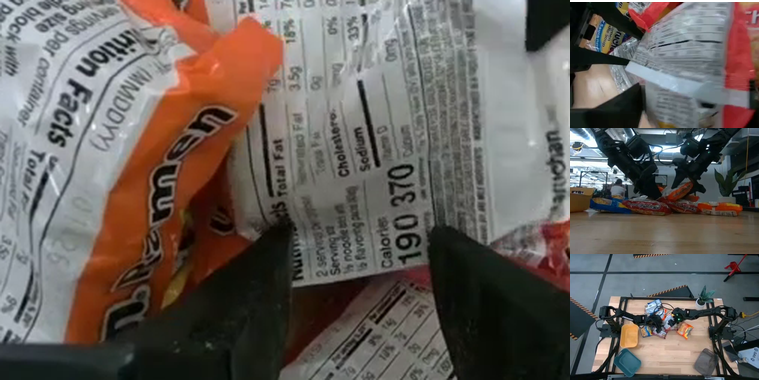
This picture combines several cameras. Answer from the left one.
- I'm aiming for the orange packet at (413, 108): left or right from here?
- For the orange packet at (413, 108), it's right.
